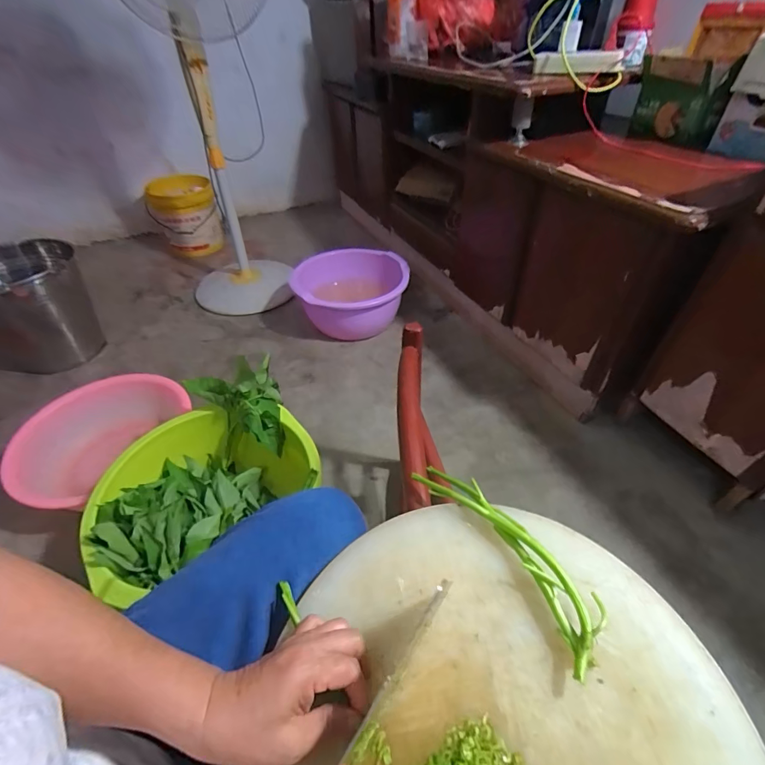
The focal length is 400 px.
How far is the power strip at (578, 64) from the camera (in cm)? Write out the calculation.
Edge pixels: (533, 64), (622, 60)
Real size ≈ 19.7 cm
Size in the image = √((622 - 533)² + (64 - 60)²) = 89 px
Distance from the camera = focal length · real size / size in the image = 400 · 19.7 / 89 = 88.5 cm
